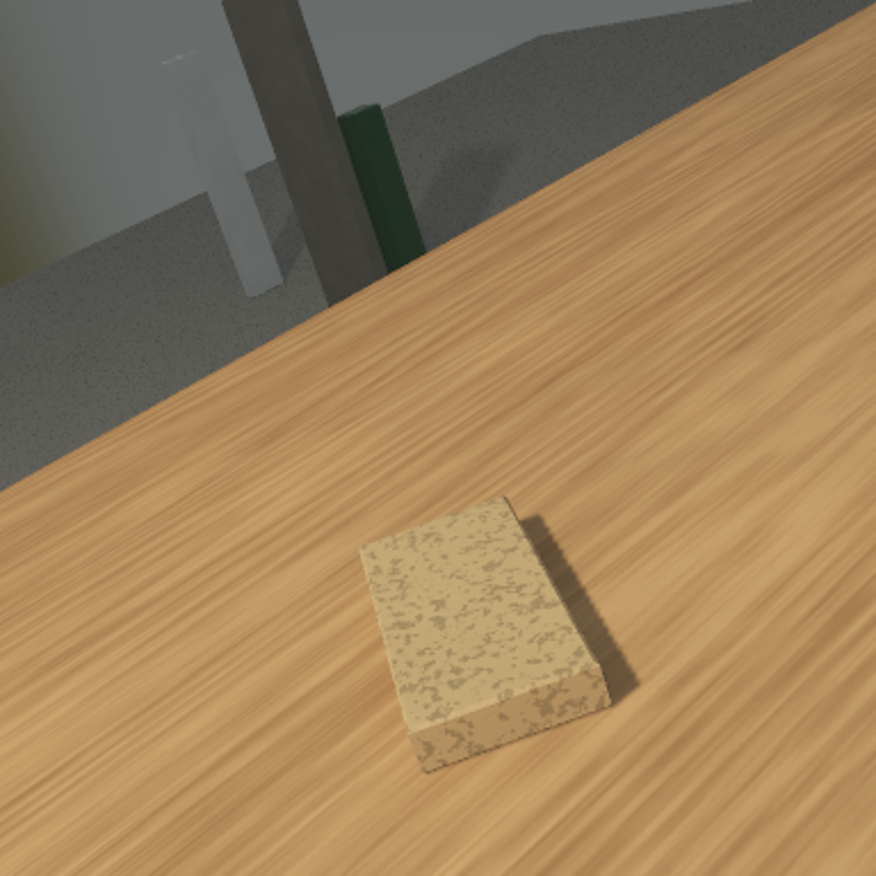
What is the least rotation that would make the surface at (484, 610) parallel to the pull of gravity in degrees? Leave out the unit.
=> 90
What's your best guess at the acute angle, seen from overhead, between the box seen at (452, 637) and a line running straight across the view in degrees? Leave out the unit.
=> 80
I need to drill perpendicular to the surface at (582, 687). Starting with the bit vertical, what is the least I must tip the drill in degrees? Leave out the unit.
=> 90
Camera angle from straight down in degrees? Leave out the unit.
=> 67
